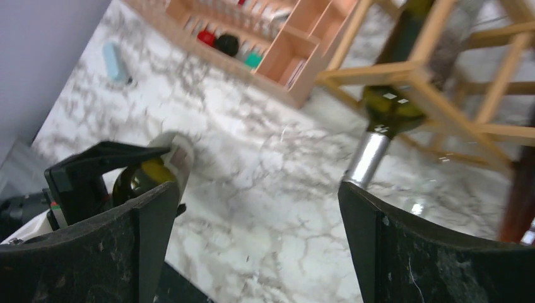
**Question:** From the camera's point of view, which way should the gripper move to reach the large bottle at x=396, y=117, left or right? Answer in JSON.
**Answer:** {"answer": "right"}

**Question:** To get the large bottle at x=396, y=117 more centred, should the arm rotate the camera a bit right? Answer in JSON.
**Answer:** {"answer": "yes"}

